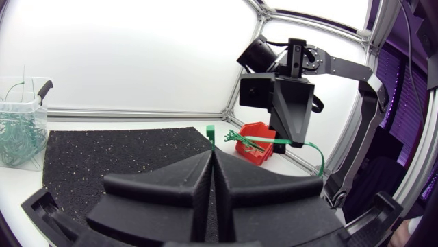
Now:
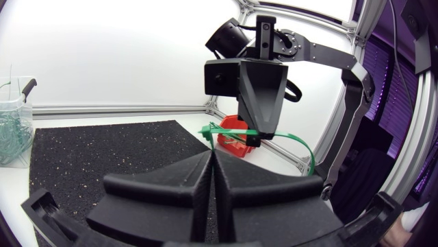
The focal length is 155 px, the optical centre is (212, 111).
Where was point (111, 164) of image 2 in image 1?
[132, 170]
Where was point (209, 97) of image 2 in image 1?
[226, 104]
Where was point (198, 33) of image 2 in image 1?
[217, 39]
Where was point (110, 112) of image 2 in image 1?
[128, 117]
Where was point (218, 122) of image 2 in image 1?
[236, 130]
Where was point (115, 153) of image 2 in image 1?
[135, 159]
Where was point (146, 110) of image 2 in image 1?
[164, 116]
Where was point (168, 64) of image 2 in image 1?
[187, 70]
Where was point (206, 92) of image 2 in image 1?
[240, 104]
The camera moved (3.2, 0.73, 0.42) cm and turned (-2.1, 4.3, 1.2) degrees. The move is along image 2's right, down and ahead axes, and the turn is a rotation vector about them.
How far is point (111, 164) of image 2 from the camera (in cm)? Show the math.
Same point in image 1: (132, 170)
Lens distortion: too large to triangulate
Depth ≈ 31.5 cm
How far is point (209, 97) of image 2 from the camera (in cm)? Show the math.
Same point in image 1: (226, 104)
Lens distortion: small
With the camera's turn undone = (226, 104) rotated by (2.1, -4.3, -1.2) degrees = (214, 98)
Disparity in x = 214 − 209 = 5 px, too small to triangulate
Depth ≈ 102.4 cm
